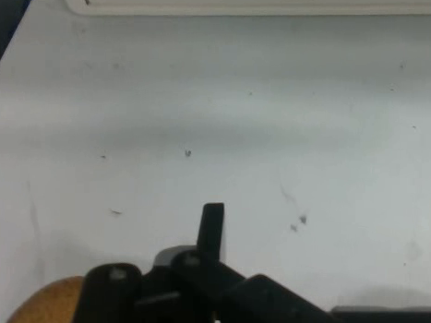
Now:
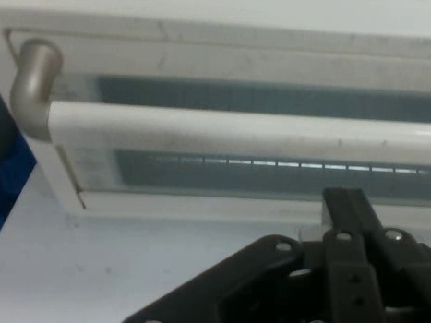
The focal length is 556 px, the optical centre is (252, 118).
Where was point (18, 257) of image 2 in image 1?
[31, 58]
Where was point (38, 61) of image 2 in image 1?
out of view
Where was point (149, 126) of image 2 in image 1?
out of view
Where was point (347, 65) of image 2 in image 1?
out of view
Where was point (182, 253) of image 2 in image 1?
[185, 51]
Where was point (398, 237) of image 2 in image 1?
on the gripper
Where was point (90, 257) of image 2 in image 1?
[99, 57]
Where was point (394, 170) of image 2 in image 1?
out of view
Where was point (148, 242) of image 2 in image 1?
[152, 43]
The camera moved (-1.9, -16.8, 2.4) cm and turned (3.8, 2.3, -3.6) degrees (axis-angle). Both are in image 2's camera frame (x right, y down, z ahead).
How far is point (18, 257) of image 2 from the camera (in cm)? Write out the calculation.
Same point in image 1: (31, 58)
Lens distortion: small
Without the rotation = (31, 58) rotated by (-3.8, -2.3, 3.6) degrees = (9, 80)
Parallax in y = 80 − 257 = -177 px
Pixels from centre = 80 − 118 = -38 px
Depth = (focal length × move down − pixels from centre × move ahead) / parallax = (556 × (-16.8) − (-38) × 2.4) / (-177) = (-9340.8 − (-91.2)) / (-177) = -9249.6 / (-177) = 52.3 cm
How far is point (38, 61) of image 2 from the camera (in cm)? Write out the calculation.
Same point in image 1: out of view, so can't triangulate
Estimated depth ≈ 28.1 cm
